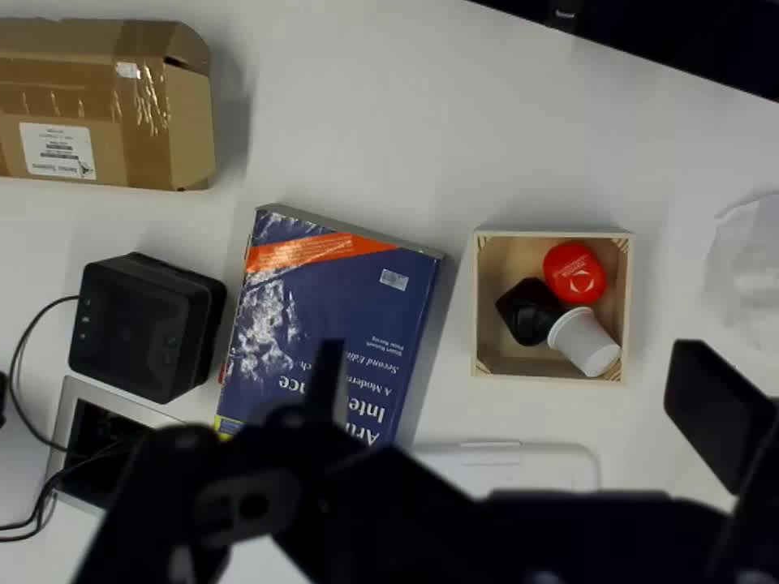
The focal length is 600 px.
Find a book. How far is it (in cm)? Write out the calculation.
Location: (337, 281)
Opposite edges: (235, 316), (414, 359)
Size in pixels = sqrt((414 - 235)^2 + (359 - 316)^2) = 184 px
Real size ≈ 18.2 cm
Distance = focal length * real size / size in pixels = 600 * 18.2 / 184 = 59.3 cm
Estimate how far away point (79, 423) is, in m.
0.691
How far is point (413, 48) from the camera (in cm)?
54.8
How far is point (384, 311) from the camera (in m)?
0.555
